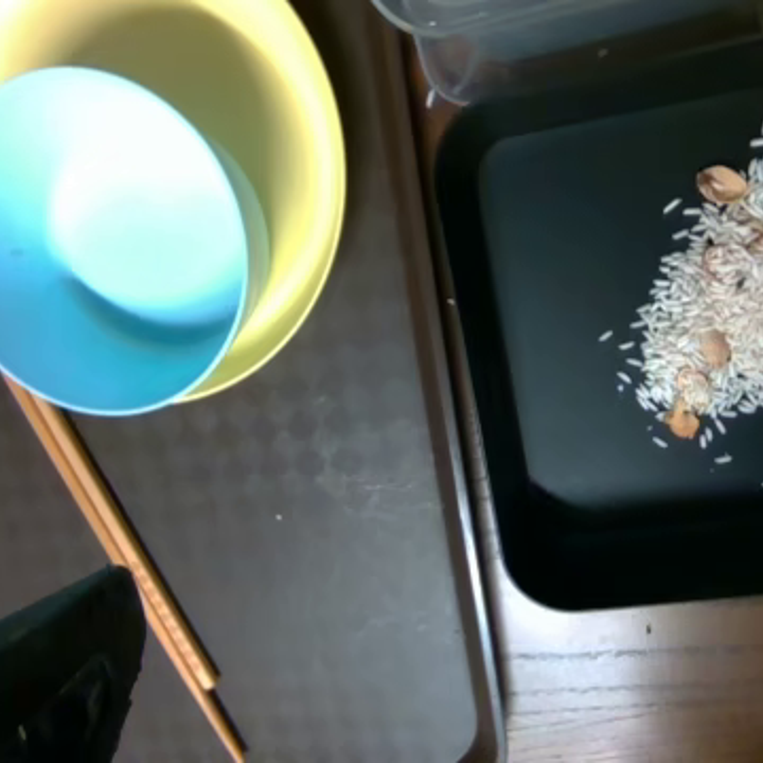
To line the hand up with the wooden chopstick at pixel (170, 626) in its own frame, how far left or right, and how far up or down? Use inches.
Go 5.8 inches to the left and 6.8 inches down.
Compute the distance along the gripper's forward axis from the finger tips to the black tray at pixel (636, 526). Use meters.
Around 0.167 meters forward.
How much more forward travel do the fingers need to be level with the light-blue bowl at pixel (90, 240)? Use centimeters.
21.1 centimeters.
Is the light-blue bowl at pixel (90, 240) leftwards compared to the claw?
Yes
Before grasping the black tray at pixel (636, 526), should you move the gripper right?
Yes
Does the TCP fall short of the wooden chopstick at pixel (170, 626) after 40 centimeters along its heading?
No
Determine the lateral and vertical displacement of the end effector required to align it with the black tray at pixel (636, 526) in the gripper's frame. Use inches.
To line the gripper up with the black tray at pixel (636, 526) in its own frame, it should move 2.7 inches to the right and 4.2 inches down.
